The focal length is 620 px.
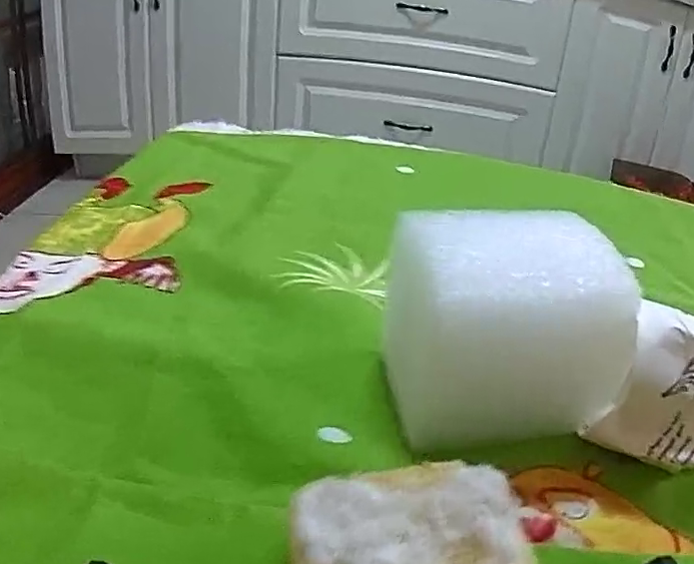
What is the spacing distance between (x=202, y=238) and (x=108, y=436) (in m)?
0.13

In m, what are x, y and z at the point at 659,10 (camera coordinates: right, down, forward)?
(0.761, -0.726, 1.312)

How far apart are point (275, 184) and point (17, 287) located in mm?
157

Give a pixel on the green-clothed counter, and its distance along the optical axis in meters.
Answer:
(185, 376), 0.207 meters

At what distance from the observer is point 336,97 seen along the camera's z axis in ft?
5.31

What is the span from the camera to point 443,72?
1.53 metres

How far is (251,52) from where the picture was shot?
1.59 meters

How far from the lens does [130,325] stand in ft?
0.76

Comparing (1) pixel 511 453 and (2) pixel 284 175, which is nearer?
(1) pixel 511 453

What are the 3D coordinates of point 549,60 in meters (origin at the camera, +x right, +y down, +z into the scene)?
(0.502, -0.586, 1.453)

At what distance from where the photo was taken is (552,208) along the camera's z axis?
352 mm

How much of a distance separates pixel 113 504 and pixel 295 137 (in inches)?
12.26

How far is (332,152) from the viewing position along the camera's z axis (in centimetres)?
39.9

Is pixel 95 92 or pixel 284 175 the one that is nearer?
pixel 284 175

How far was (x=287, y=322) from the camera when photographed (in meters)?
0.24

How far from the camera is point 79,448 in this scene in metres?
0.18

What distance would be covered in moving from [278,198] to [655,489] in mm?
240

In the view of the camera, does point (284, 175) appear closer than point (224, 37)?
Yes
